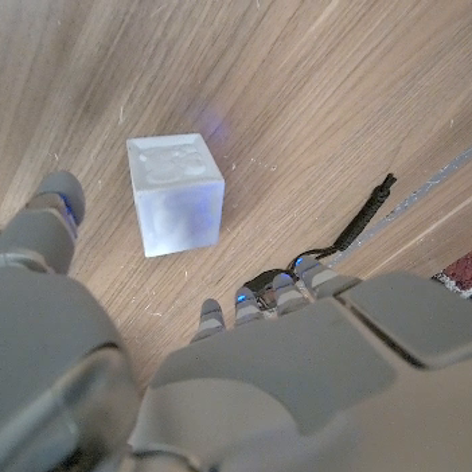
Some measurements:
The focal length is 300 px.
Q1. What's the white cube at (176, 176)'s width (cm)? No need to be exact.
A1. approximately 5 cm

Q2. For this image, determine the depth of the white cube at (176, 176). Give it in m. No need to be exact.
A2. approximately 0.17 m

